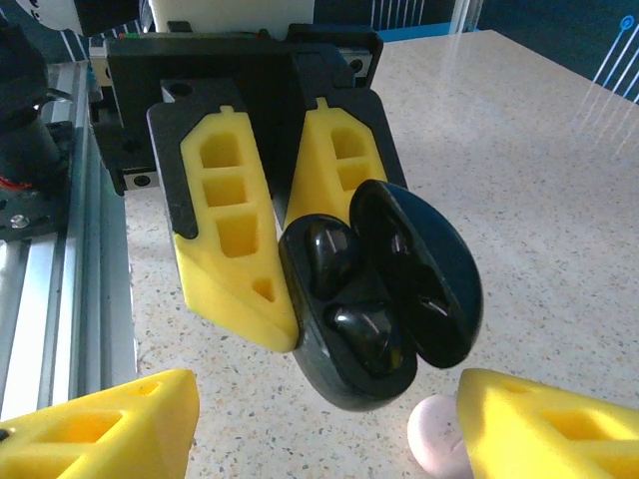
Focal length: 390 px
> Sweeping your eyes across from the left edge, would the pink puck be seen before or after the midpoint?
After.
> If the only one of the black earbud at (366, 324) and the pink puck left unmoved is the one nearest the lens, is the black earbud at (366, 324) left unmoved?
Yes.
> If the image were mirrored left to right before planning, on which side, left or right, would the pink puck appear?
Left.
